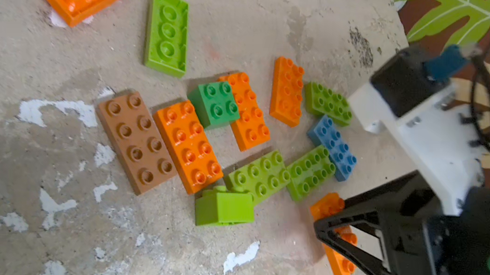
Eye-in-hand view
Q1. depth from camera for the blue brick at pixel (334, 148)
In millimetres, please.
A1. It's roughly 337 mm from the lens.

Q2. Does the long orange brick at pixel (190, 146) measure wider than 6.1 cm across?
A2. No

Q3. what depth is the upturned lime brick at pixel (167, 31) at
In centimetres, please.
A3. I'd say 25.6 cm.

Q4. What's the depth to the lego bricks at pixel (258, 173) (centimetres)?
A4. It's roughly 26.8 cm from the lens.

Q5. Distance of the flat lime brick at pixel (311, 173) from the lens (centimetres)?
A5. I'd estimate 30.8 cm.

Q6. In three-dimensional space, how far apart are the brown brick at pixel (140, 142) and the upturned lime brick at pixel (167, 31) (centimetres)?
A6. 9.5 cm or so.

